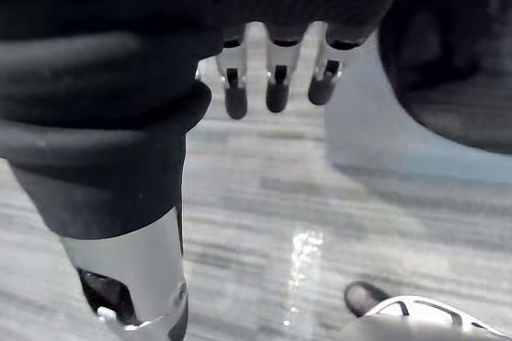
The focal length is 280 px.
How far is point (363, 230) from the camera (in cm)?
55.2
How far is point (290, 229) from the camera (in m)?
0.586
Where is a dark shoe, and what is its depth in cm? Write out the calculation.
Location: (363, 296)
Opposite edges: (346, 306), (375, 287)
Size in pixels = √((375 - 346)² + (306 - 287)²) = 35 px
True size ≈ 6.5 cm
Depth = focal length · true size / size in pixels = 280 · 6.5 / 35 = 52.0 cm
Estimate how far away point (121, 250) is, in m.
0.062
